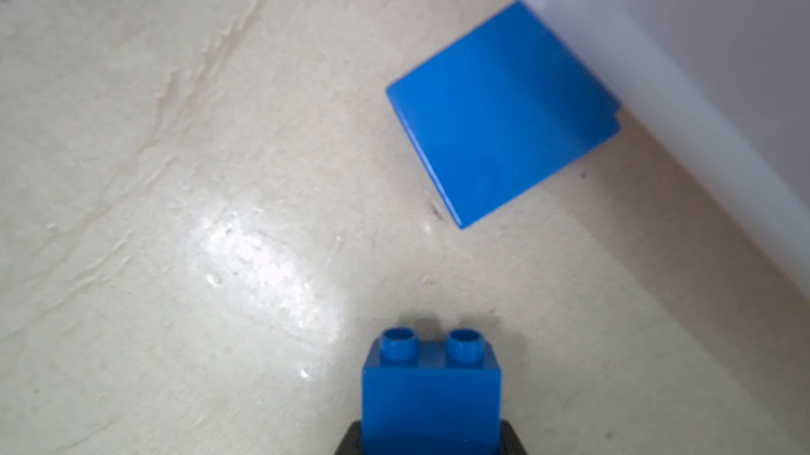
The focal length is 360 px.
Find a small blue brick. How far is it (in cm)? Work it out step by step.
Pixel: (430, 384)
Edges: (362, 426), (499, 429)
Apparent size = √((499 − 362)² + (429 − 426)²) = 137 px
Actual size ≈ 3.1 cm
Distance from the camera = focal length × actual size / apparent size = 360 × 3.1 / 137 = 8.1 cm
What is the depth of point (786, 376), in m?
0.10
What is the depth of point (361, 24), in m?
0.09
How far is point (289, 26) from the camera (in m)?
0.09
